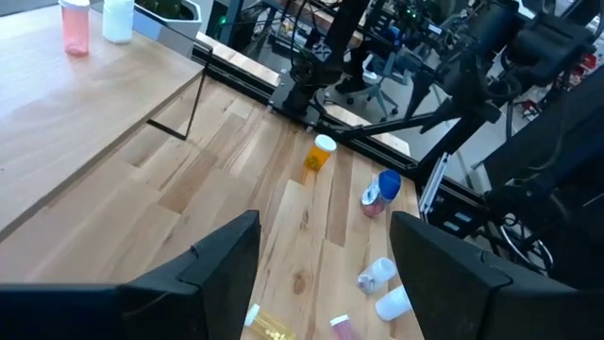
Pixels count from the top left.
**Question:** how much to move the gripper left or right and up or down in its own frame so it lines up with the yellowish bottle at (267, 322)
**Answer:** left by 6cm and down by 26cm

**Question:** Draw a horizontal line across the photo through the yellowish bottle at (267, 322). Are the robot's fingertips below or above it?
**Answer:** above

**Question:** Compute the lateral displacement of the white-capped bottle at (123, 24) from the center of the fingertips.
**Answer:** left by 25cm

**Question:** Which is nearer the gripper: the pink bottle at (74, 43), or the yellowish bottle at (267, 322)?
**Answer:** the yellowish bottle

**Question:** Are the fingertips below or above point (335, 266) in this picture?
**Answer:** above

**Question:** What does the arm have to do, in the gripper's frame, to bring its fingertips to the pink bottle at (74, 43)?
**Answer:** left by 27cm, up by 8cm and forward by 28cm

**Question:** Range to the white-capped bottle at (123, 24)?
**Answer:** approximately 39cm

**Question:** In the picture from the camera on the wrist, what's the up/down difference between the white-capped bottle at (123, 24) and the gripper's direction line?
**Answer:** up by 10cm

